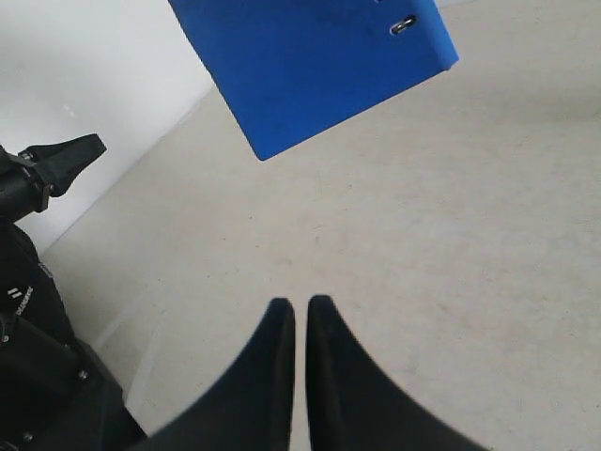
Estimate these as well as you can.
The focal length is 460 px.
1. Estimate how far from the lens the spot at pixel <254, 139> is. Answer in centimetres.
29.3 cm or so.
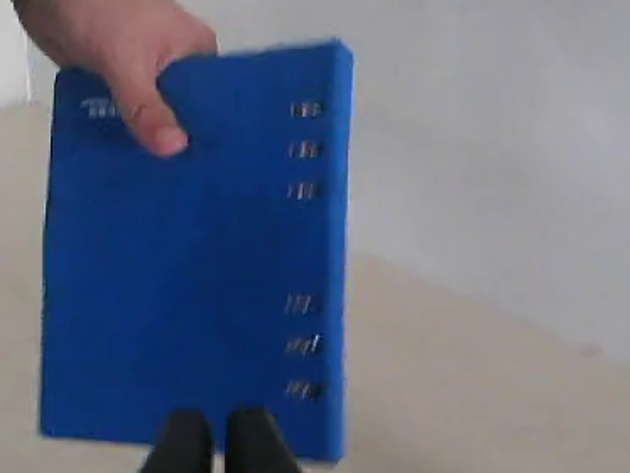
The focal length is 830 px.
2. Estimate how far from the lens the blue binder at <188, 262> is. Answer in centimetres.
33.2 cm or so.
